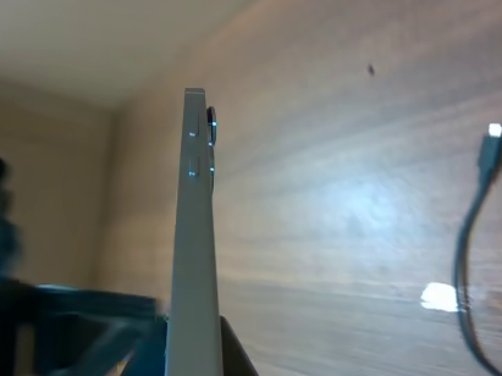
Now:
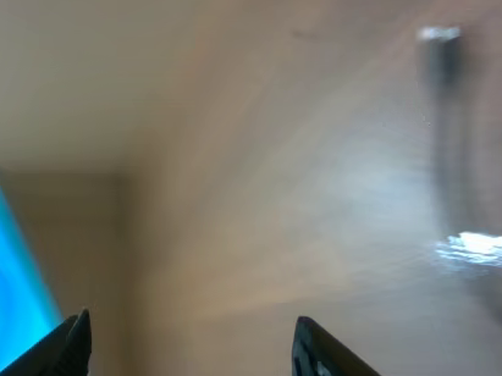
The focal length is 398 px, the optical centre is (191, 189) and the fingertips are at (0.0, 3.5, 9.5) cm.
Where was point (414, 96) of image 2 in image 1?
[449, 164]
